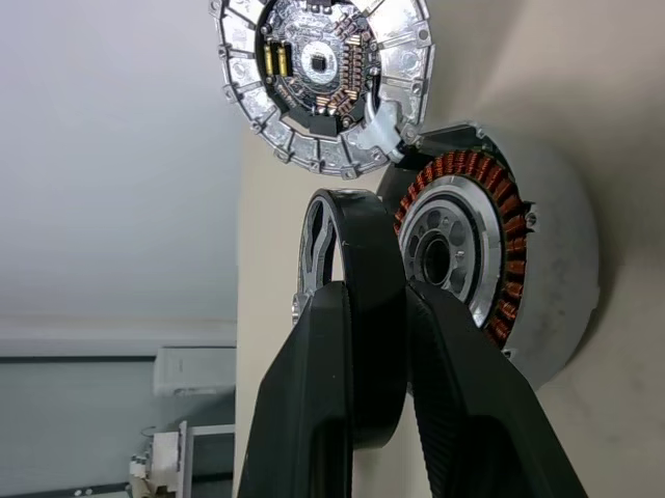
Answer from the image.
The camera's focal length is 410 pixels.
**How far off is the surface at (644, 98) from the surface at (635, 407) in mm?**
78

**how far between the surface at (342, 63) and the surface at (391, 119)
In mm, please.**
28

**Between the surface at (462, 146) and the surface at (619, 215), which is further from where the shot was taken?**
surface at (462, 146)

**Please report the distance between the lens and the surface at (644, 98). In mm, please.**
101

**how far is the surface at (462, 146) from the surface at (619, 215) in real life
In mm, please.**
49

**For my depth test, please say which of the surface at (342, 63) and the surface at (507, 344) is the farther object.**
surface at (342, 63)

